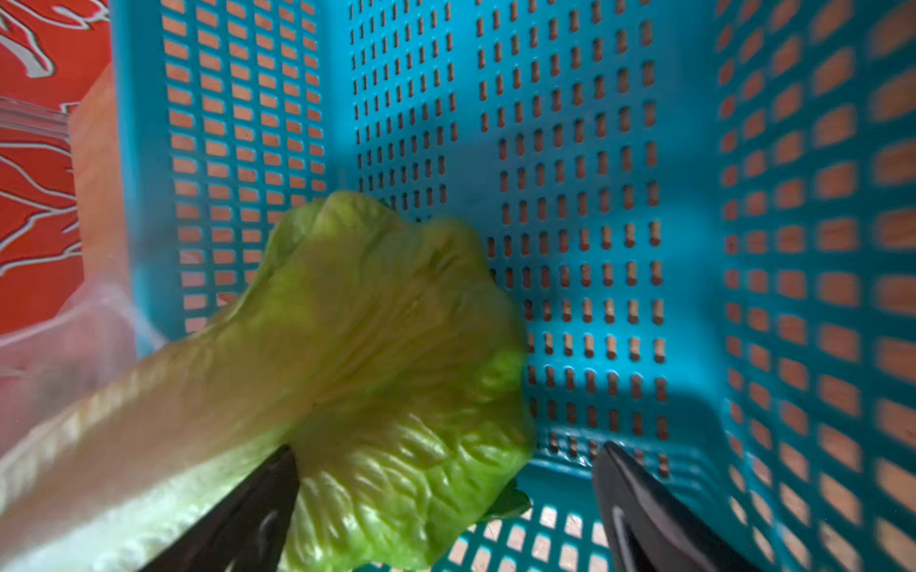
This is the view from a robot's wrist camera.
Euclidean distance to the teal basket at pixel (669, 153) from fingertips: 13.9 cm
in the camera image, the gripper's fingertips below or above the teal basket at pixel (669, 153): below
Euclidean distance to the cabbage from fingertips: 4.4 cm
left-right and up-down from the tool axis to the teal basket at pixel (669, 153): 9.0 cm right / 7.2 cm up
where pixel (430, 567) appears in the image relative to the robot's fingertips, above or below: below
